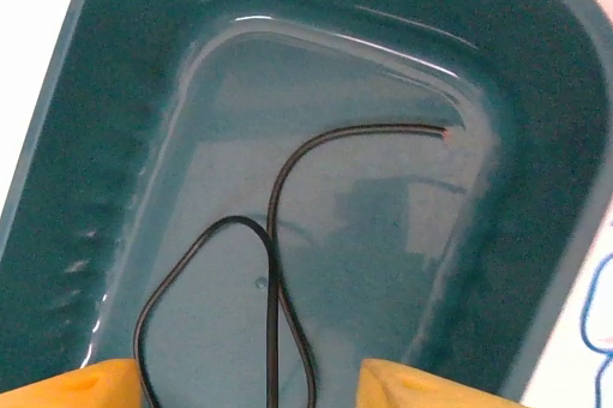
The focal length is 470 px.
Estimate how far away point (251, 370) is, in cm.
20.3
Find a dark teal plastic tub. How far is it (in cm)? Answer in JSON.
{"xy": [216, 46], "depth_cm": 20.1}
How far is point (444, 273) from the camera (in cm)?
18.1
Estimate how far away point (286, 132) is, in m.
0.196
